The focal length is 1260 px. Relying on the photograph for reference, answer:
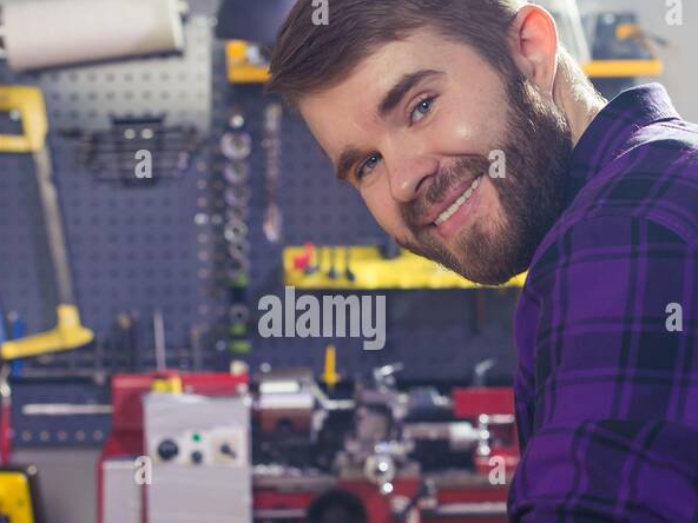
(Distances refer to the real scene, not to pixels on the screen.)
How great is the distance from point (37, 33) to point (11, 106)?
0.99 feet

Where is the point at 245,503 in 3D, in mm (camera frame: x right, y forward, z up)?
(-211, 2538, -495)

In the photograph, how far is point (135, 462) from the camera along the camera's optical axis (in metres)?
2.57

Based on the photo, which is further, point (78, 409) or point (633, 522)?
point (78, 409)

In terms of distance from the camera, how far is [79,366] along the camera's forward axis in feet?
9.77

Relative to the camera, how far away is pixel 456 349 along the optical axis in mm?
3044

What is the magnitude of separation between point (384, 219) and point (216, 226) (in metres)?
1.94

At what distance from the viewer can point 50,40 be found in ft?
9.07

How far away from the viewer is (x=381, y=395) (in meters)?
2.66

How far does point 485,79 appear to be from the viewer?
1.04m

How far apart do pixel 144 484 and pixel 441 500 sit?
2.03 feet

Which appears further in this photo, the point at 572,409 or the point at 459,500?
the point at 459,500

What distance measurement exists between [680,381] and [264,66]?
2240 millimetres

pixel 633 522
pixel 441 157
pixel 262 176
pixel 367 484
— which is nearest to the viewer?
pixel 633 522

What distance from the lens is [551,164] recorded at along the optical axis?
3.45 feet

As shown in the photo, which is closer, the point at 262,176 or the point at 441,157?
the point at 441,157

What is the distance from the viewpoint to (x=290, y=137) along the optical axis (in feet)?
9.97

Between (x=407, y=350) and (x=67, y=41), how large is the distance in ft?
3.46

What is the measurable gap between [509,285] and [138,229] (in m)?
0.89

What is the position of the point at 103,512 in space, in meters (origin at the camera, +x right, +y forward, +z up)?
(-0.51, 2.58, -0.52)

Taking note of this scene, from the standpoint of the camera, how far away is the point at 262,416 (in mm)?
2603

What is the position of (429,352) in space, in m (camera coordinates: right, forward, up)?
(0.20, 3.04, -0.22)

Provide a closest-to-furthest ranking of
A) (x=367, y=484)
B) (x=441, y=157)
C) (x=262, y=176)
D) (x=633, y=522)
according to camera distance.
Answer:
(x=633, y=522), (x=441, y=157), (x=367, y=484), (x=262, y=176)
